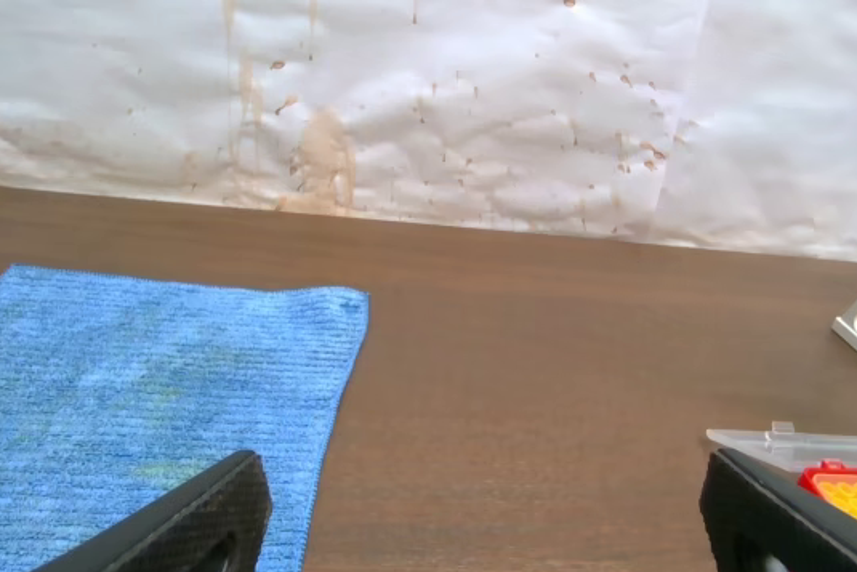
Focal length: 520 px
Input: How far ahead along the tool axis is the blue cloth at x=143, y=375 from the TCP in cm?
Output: ~19.3 cm
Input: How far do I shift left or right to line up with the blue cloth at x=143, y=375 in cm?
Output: left 22.9 cm
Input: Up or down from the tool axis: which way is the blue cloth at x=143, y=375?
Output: down
